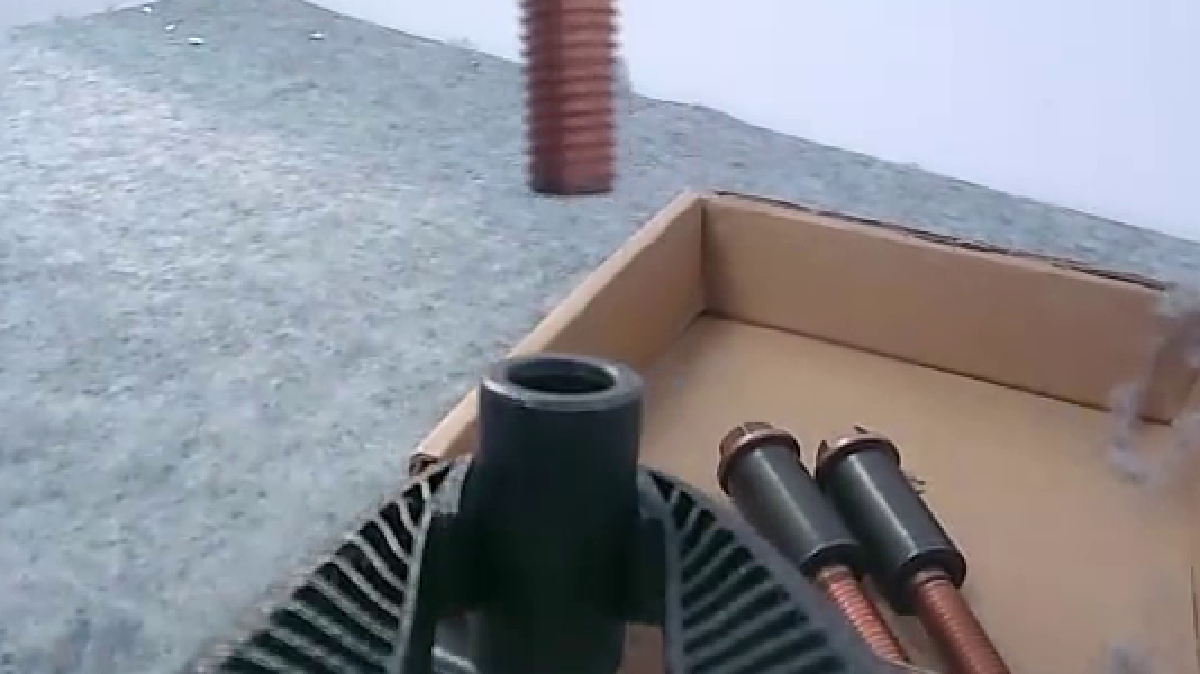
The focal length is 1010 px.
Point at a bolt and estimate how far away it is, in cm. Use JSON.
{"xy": [915, 560], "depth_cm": 22.0}
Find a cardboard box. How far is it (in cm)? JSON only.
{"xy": [1091, 423], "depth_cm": 29.5}
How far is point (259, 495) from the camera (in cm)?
25.6
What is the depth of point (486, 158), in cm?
46.4
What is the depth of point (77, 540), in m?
0.239
